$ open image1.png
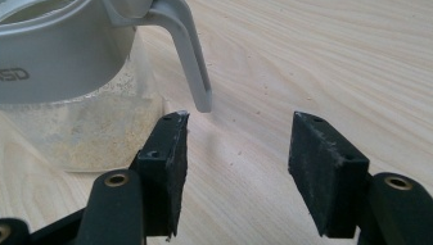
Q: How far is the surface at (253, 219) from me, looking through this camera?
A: 6.0 inches
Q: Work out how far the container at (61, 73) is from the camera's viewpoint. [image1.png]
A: 4.4 inches
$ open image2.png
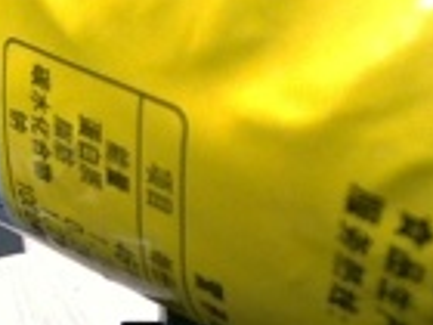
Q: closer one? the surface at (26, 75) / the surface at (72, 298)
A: the surface at (26, 75)
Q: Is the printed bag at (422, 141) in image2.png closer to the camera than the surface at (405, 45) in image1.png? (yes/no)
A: yes
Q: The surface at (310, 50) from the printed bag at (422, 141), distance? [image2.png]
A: 0.4 inches
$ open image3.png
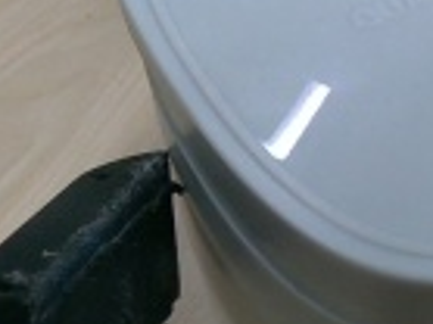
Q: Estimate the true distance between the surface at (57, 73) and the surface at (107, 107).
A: 1.0 inches
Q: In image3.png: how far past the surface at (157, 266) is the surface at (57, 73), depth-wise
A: 6.0 inches
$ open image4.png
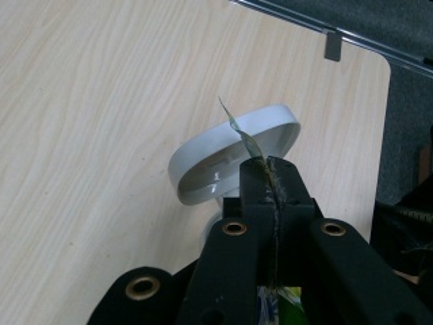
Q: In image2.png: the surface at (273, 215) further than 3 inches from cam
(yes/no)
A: no
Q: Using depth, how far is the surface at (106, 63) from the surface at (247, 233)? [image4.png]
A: 13.3 inches
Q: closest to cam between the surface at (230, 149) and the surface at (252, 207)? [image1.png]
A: the surface at (252, 207)
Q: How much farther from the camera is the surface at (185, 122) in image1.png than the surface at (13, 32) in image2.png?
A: 1.0 inches
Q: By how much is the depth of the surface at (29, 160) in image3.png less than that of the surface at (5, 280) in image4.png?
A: 1.9 inches
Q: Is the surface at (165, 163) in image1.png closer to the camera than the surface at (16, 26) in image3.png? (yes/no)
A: yes
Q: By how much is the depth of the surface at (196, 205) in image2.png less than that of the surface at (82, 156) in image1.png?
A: 3.9 inches
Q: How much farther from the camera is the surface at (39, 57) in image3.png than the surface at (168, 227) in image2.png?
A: 7.1 inches
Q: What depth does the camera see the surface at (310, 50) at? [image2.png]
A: 2.2 inches
